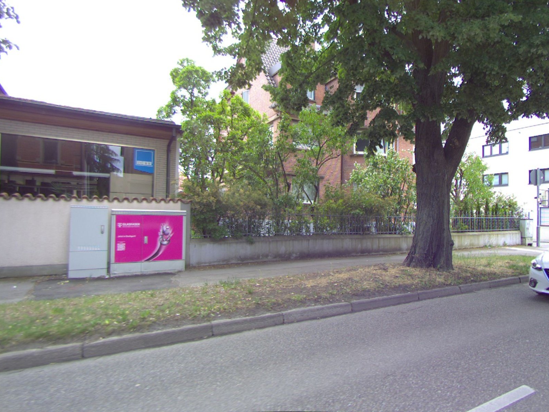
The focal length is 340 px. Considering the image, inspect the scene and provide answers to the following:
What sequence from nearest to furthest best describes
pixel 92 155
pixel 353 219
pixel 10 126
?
pixel 10 126
pixel 353 219
pixel 92 155

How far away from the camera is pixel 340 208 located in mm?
12367

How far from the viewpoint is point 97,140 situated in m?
10.5

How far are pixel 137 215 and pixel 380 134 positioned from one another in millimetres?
6365

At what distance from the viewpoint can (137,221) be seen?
839 centimetres

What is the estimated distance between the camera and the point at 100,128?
416 inches

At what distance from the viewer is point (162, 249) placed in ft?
28.4

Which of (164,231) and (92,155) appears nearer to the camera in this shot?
(164,231)

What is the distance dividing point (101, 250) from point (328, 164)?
1363 cm

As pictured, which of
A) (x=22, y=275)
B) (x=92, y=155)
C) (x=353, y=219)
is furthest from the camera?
(x=92, y=155)

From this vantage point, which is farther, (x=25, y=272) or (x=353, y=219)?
(x=353, y=219)

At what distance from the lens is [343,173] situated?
19.5 m

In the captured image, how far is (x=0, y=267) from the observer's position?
7.70m

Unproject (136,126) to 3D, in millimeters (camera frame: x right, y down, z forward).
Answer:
(-4218, -2344, 10678)

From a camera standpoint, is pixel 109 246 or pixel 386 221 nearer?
pixel 109 246

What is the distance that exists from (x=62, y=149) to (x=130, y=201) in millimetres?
6642

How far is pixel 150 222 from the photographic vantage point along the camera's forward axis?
8.54 meters

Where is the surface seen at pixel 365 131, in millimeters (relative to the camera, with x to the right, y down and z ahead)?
(2488, -1949, 9123)

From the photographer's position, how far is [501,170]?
101 ft

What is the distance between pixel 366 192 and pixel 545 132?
2489cm

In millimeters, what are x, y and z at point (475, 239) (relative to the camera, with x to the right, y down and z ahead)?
(9791, 1560, 15855)

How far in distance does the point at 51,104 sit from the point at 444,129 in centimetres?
1079

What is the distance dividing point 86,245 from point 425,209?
26.3 ft
